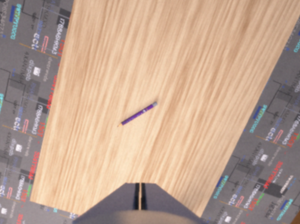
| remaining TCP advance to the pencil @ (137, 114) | 11.5 inches. |
